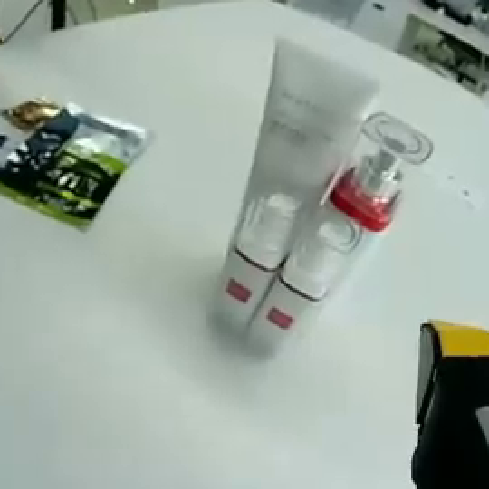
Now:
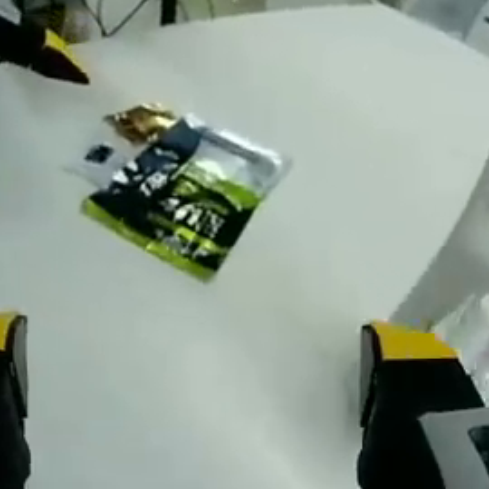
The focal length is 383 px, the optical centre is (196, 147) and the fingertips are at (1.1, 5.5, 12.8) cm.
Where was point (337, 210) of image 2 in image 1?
[195, 170]
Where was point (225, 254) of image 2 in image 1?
[98, 208]
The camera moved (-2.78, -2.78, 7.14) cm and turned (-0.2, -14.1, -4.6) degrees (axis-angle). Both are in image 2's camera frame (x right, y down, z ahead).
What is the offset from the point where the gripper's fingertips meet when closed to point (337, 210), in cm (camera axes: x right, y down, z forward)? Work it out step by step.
Match in image 1: (195, 170)
Lens distortion: too large to triangulate
Depth ~ 30.9 cm
Right of the camera ~ 12.0 cm
Down from the camera ~ 5.4 cm
Offset = (right, down, depth) - fingertips = (12.0, 5.4, 30.9) - (1.1, 5.5, 12.8) = (10.9, -0.1, 18.1) cm
Between the fingers? no
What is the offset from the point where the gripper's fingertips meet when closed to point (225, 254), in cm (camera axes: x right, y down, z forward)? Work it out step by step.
Match in image 1: (98, 208)
Lens distortion: small
Corrected for the turn = (98, 208) rotated by (0.2, 14.1, 4.6) degrees = (190, 201)
Disparity in y = 201 - 254 = -53 px
Pixels from centre = 201 - 147 = 54 px
Depth = (focal length * move down - pixels from centre * move ahead) / disparity = (383 * (-2.78) - 54 * 7.14) / (-53) = (-1064.74 - 385.56) / (-53) = -1450.3 / (-53) = 27.4 cm
Right of the camera ~ 2.1 cm
Down from the camera ~ 7.9 cm
Offset = (right, down, depth) - fingertips = (2.1, 7.9, 27.4) - (1.1, 5.5, 12.8) = (1.0, 2.4, 14.6) cm
Between the fingers? no
